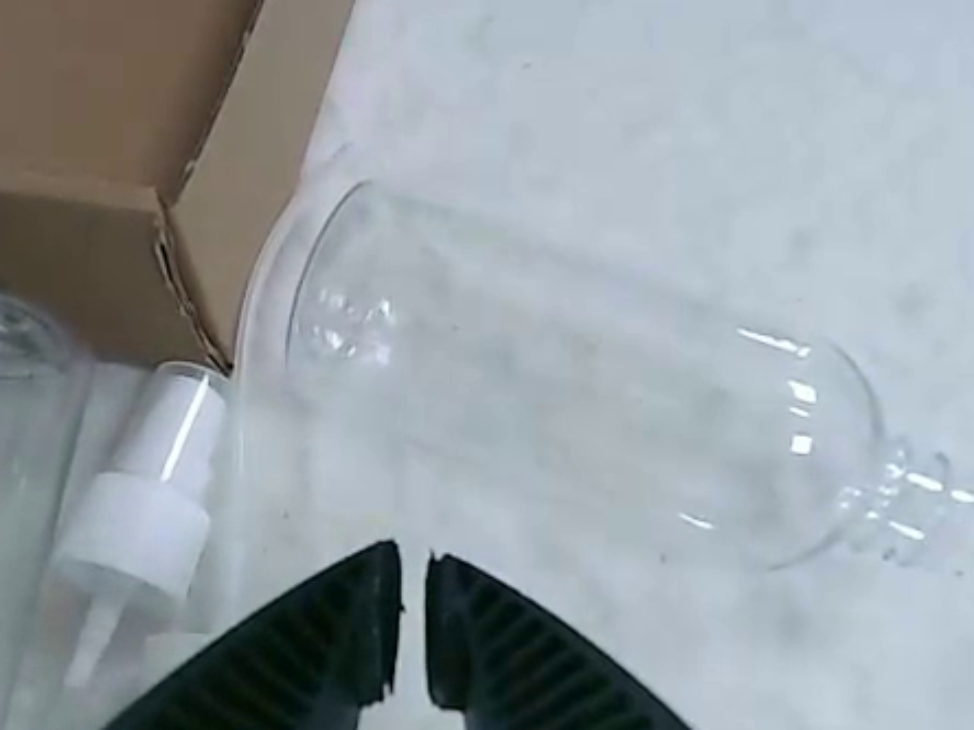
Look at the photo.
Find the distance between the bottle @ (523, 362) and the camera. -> ~195mm
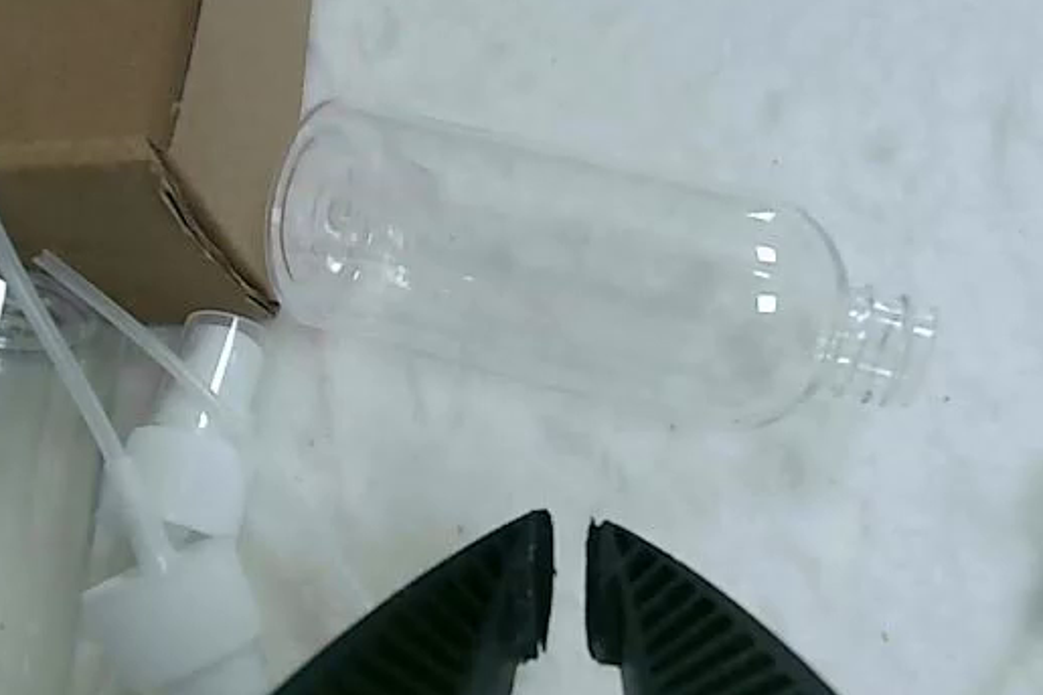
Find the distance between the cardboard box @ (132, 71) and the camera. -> ~153mm
